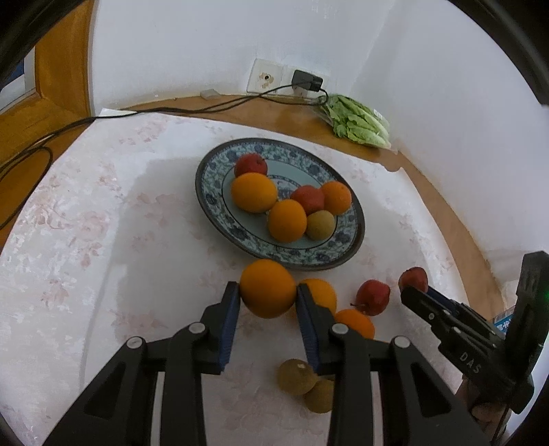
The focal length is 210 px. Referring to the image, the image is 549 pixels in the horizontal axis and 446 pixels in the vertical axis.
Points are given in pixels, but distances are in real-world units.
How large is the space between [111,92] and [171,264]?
1.112 feet

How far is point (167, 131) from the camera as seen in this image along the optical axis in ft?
0.783

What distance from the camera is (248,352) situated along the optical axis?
0.122m

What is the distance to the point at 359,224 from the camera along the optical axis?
203 millimetres

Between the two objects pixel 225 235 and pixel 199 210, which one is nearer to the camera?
pixel 225 235

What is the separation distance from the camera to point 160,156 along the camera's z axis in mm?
203

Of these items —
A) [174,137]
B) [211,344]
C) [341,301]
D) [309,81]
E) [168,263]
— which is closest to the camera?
[211,344]

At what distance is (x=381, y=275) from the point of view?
19.6 cm

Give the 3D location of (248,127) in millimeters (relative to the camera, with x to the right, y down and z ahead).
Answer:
(-27, -166, 299)

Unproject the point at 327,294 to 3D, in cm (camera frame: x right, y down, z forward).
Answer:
(4.1, 4.0, 13.3)

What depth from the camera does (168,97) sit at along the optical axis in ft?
1.014

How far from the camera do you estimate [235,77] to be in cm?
35.4

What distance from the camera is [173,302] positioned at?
12.6cm

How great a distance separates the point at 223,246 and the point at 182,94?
348 millimetres

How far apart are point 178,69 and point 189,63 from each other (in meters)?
0.024

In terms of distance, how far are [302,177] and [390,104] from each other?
1.827 ft

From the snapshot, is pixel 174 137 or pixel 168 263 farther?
pixel 174 137

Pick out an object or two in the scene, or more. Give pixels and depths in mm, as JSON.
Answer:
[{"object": "black charger", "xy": [306, 81], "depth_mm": 392}, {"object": "white flowered cloth", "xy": [86, 240], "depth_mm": 124}, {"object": "bare wooden table", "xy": [275, 117], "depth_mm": 356}, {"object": "plate", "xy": [347, 247], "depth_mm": 184}]
